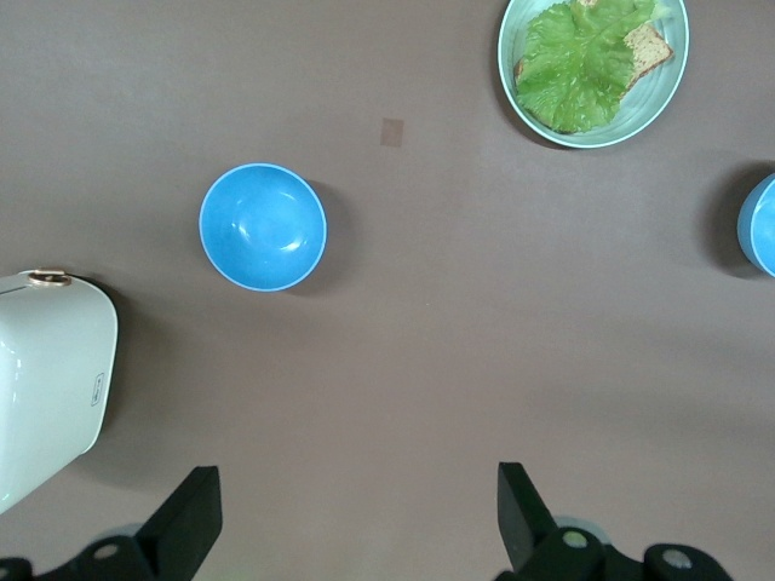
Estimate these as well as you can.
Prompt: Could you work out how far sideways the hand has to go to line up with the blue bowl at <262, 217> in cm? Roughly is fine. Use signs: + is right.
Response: -14

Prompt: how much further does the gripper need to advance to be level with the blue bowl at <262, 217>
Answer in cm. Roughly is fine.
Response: 39

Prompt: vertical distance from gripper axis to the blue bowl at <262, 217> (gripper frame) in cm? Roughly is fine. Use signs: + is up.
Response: 12

